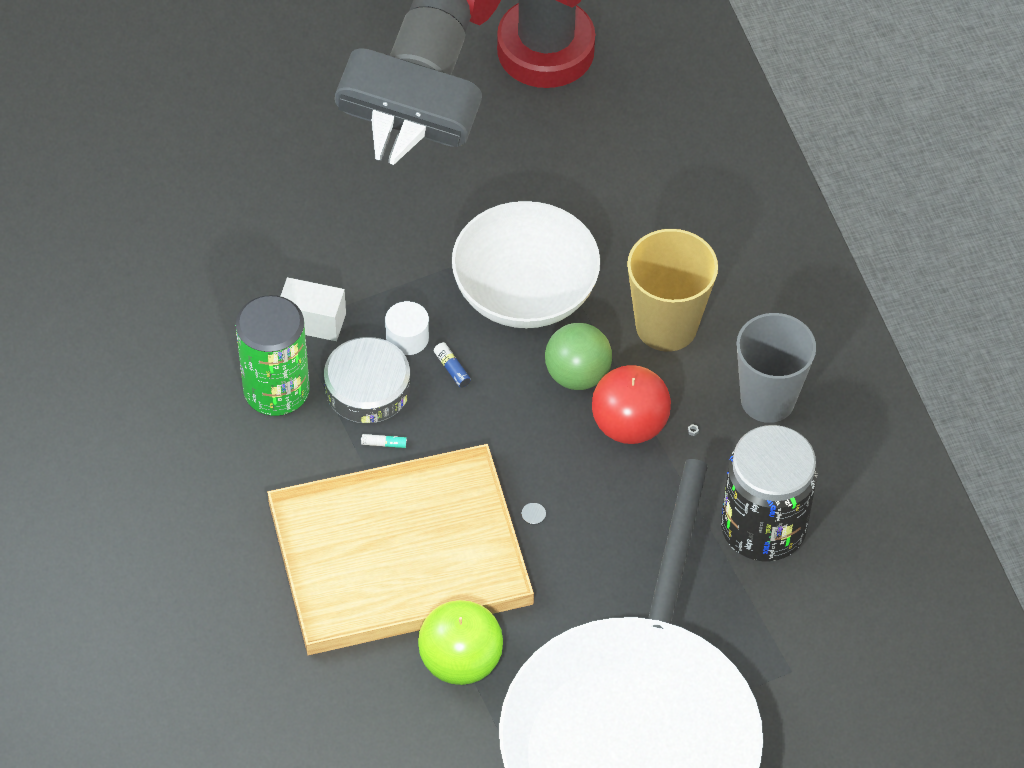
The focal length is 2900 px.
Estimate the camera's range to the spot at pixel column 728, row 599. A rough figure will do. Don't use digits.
Nine feet

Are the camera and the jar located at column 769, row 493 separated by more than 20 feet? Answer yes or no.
No

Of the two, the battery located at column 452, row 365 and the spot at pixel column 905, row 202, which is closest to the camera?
The battery located at column 452, row 365

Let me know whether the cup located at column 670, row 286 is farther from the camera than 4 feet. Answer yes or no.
Yes

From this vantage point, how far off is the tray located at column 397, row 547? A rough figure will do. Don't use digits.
Nine feet

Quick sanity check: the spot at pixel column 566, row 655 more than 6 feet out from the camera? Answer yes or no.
Yes

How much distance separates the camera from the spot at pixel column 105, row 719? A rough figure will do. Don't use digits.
Nine feet

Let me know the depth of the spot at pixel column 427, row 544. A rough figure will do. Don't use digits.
Nine feet

